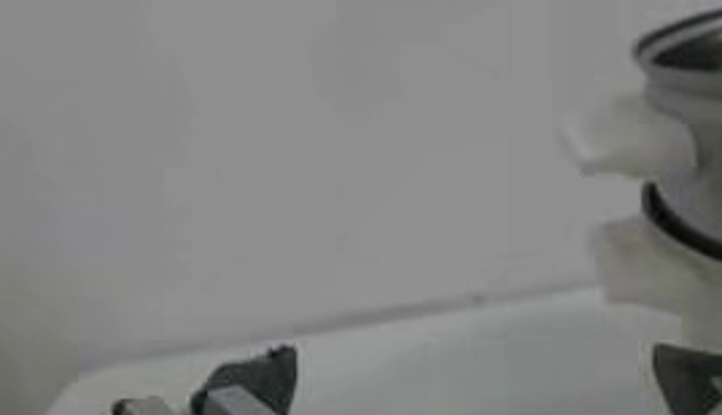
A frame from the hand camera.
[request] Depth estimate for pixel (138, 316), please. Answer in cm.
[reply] About 72.5 centimetres from the camera.
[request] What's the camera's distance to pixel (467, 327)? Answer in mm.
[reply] I'd estimate 661 millimetres.
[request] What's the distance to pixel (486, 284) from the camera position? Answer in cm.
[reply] About 69.7 centimetres from the camera.
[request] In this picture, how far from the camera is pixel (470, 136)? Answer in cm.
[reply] I'd say 66.4 centimetres.
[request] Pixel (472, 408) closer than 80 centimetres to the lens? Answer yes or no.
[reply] Yes
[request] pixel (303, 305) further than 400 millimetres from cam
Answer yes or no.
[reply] Yes
